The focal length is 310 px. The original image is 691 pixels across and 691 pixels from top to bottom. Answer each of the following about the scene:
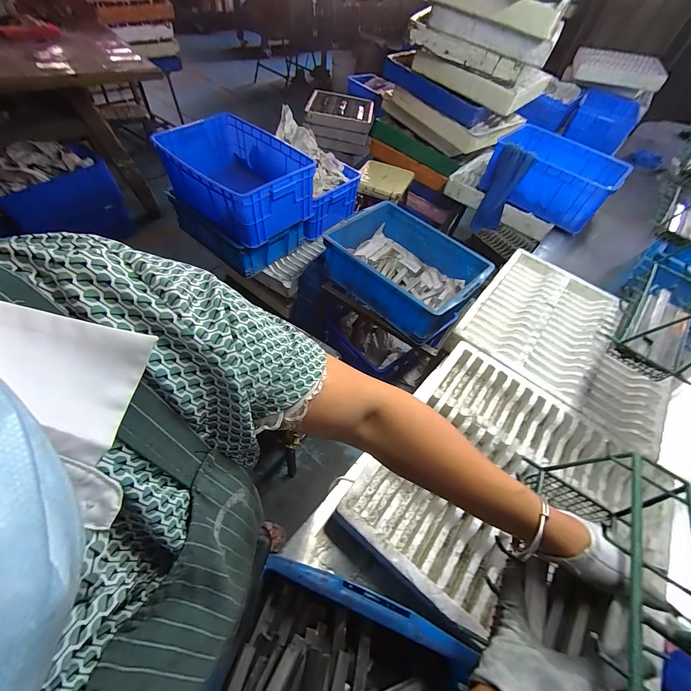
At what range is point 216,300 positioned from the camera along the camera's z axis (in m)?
0.208

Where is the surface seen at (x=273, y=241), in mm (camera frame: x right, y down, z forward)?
(-278, -404, 1214)

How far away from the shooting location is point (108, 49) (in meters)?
1.600

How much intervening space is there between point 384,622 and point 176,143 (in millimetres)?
1529

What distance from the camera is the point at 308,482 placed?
1.240 m

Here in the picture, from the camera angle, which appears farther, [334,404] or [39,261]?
[334,404]

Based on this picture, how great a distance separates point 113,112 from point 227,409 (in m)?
2.643

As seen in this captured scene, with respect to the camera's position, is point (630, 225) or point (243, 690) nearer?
point (243, 690)

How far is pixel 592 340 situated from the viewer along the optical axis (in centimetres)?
91.0

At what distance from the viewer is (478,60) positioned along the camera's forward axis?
1.352 m

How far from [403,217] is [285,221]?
0.440 meters

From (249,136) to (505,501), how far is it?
143.6 centimetres

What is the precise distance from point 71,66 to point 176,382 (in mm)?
2216

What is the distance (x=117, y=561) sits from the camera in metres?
0.185

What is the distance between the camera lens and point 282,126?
131.1 centimetres

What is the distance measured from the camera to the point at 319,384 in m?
0.272

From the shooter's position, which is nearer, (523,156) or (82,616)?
(82,616)

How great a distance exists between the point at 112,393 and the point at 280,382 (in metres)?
0.109

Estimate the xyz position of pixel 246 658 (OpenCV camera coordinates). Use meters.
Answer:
(-0.143, 0.452, 0.454)

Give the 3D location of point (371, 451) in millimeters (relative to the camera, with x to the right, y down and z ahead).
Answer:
(30, 119, 353)

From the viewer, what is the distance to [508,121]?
62.90 inches

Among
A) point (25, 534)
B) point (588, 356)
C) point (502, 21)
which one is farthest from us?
point (502, 21)

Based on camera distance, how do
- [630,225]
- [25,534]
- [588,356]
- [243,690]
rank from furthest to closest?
[630,225] > [588,356] > [243,690] > [25,534]
